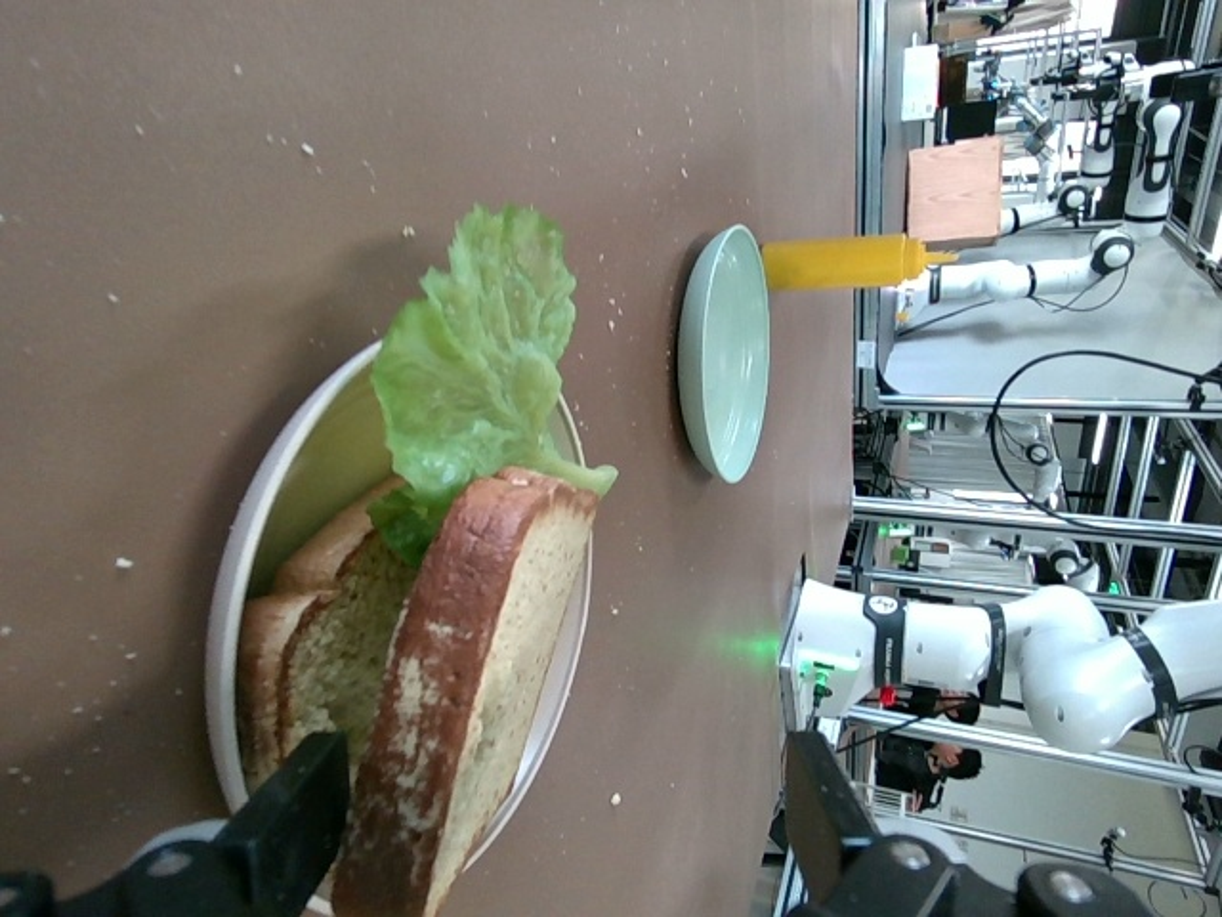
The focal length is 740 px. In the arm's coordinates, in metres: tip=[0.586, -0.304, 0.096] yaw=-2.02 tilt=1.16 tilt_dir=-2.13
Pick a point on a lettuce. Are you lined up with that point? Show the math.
Lettuce: at (476, 352)
Going straight down, the gripper lands at: (489, 727)
Gap right in the image ≈ 0.042 m
Gap up in the image ≈ 0.085 m
Image right, in the arm's axes = (cos(yaw), sin(yaw)) = (cos(-2.02), sin(-2.02)) = (-0.434, -0.901)
Image up, in the arm's axes = (-sin(yaw), cos(yaw)) = (0.901, -0.434)
Move = gap right × image right + gap up × image up = 0.042 × (-0.434, -0.901) + 0.085 × (0.901, -0.434) = (0.058, -0.075) m
Goal = tip + move = (0.586, -0.304) + (0.058, -0.075) = (0.644, -0.379) m
Distance to move = √(0.058² + (-0.075)²) = 0.095 m
Lined up (within 0.02 m)? 0.095 ≥ 0.02, so no
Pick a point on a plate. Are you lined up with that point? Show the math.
Plate: at (321, 463)
Going straight down, the gripper lands at: (489, 727)
Gap right in the image ≈ 0.029 m (measured parallel to the ground, though from here the point appears left of the landing spot)
Gap up in the image ≈ 0.054 m
Image right, in the arm's axes = (cos(yaw), sin(yaw)) = (cos(-2.02), sin(-2.02)) = (-0.434, -0.901)
Image up, in the arm's axes = (-sin(yaw), cos(yaw)) = (0.901, -0.434)
Move = gap right × image right + gap up × image up = 0.029 × (-0.434, -0.901) + 0.054 × (0.901, -0.434) = (0.036, -0.050) m
Goal = tip + move = (0.586, -0.304) + (0.036, -0.050) = (0.622, -0.354) m
Distance to move = √(0.036² + (-0.050)²) = 0.062 m
Lined up (within 0.02 m)? 0.062 ≥ 0.02, so no
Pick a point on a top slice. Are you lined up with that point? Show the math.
Top slice: at (468, 669)
Going straight down, the gripper lands at: (489, 727)
Gap right in the image ≈ -0.014 m
Gap up in the image ≈ 0.022 m
Image right, in the arm's axes = (cos(yaw), sin(yaw)) = (cos(-2.02), sin(-2.02)) = (-0.434, -0.901)
Image up, in the arm's axes = (-sin(yaw), cos(yaw)) = (0.901, -0.434)
Move = gap right × image right + gap up × image up = -0.014 × (-0.434, -0.901) + 0.022 × (0.901, -0.434) = (0.026, 0.003) m
Goal = tip + move = (0.586, -0.304) + (0.026, 0.003) = (0.612, -0.301) m
Distance to move = √(0.026² + 0.003²) = 0.026 m
Lined up (within 0.02 m)? 0.026 ≥ 0.02, so no
